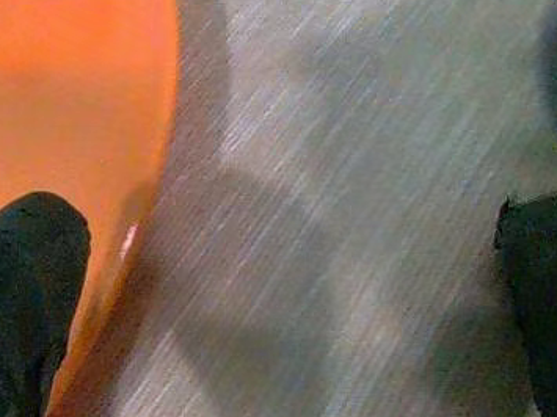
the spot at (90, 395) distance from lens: 11.8 cm
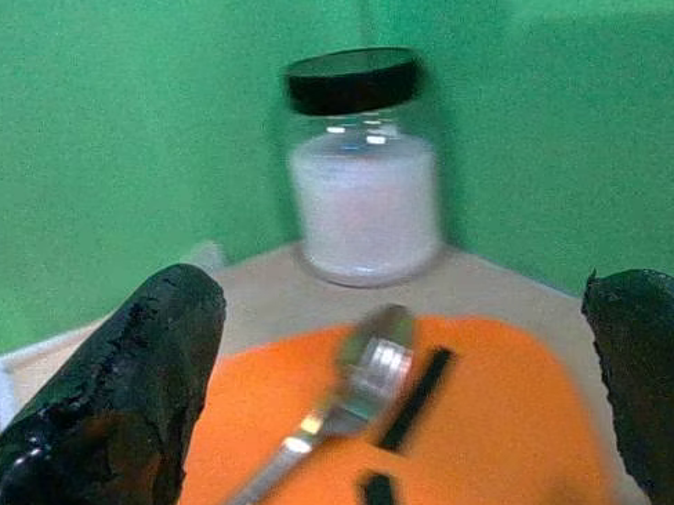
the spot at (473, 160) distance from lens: 39.0 cm
